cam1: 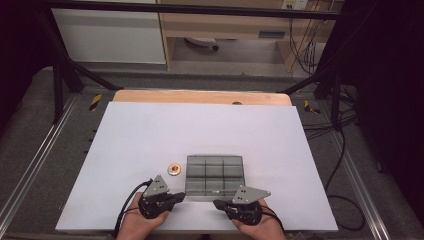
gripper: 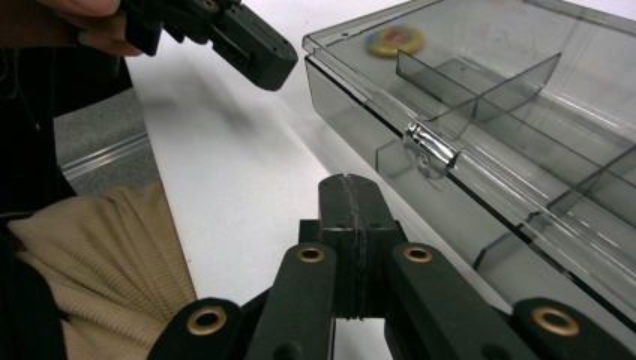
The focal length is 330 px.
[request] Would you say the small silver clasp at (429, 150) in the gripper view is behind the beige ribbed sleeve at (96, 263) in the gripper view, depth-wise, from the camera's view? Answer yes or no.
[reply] No.
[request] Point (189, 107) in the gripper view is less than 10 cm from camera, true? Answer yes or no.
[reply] No.
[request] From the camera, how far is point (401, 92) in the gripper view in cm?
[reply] 20.5 cm.
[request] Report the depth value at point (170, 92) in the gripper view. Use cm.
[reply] 24.5 cm.
